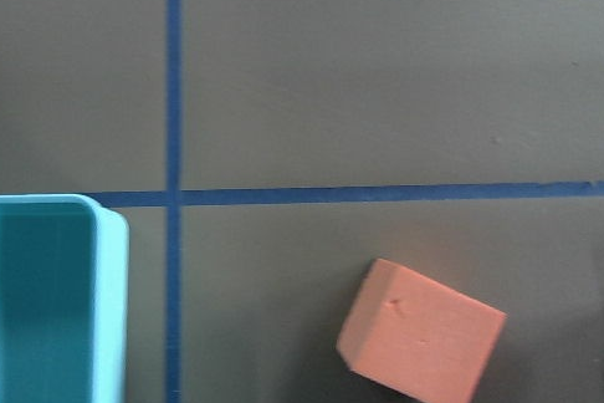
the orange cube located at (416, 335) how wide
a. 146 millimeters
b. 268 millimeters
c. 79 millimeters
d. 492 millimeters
c

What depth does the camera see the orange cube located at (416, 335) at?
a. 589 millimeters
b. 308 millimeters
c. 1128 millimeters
b

